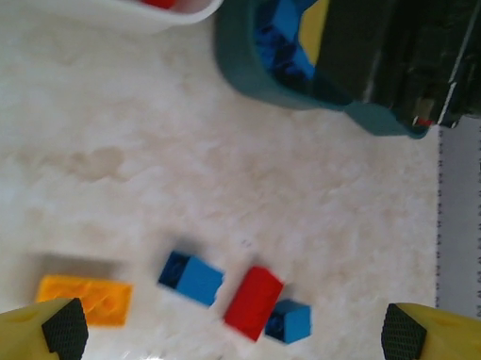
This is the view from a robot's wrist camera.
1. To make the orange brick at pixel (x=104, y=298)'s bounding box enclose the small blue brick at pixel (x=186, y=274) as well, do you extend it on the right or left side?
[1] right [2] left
1
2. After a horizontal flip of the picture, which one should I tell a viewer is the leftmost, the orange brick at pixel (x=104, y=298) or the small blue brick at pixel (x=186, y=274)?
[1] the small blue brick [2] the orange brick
1
